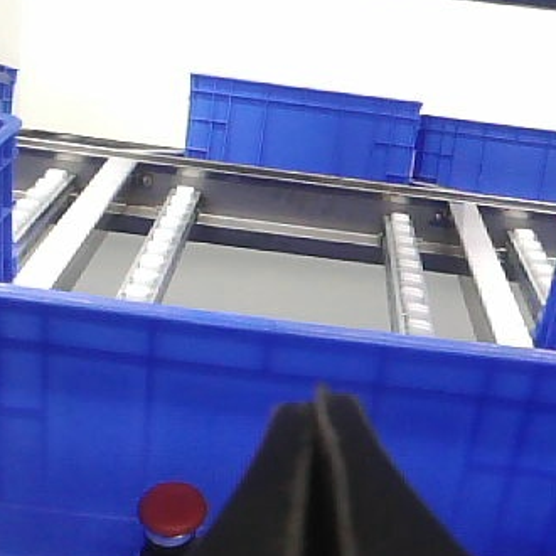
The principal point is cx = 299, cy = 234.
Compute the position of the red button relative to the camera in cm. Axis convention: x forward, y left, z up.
(46.6, 7.1, -15.4)

